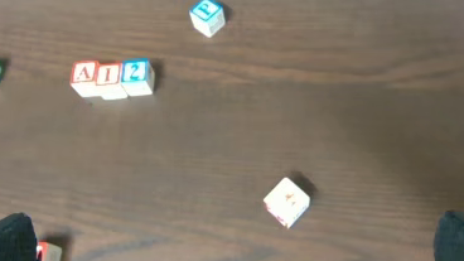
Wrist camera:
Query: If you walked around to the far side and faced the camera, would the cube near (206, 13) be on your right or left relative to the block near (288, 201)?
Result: right
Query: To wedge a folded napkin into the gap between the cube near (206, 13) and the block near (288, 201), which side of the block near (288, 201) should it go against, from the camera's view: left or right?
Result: left
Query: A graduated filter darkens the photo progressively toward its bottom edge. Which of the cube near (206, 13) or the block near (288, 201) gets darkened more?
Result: the block
